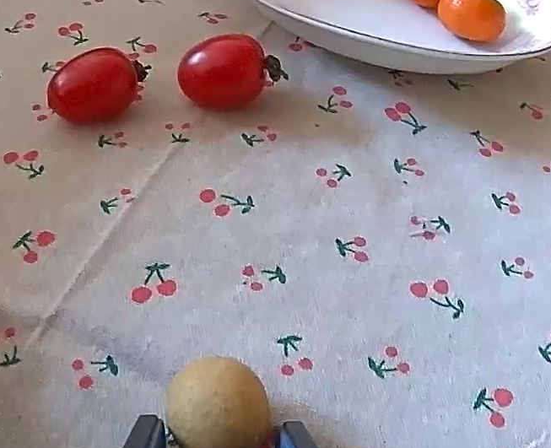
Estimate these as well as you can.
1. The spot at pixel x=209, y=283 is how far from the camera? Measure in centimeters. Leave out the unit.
20.1
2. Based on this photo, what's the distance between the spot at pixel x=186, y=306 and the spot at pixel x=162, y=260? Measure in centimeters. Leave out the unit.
2.0
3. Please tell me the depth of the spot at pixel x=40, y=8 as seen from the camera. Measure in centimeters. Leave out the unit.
29.7
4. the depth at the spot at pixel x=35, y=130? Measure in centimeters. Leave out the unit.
24.0
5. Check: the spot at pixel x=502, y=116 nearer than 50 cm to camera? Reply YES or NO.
YES
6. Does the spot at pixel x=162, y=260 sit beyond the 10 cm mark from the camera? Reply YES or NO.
YES
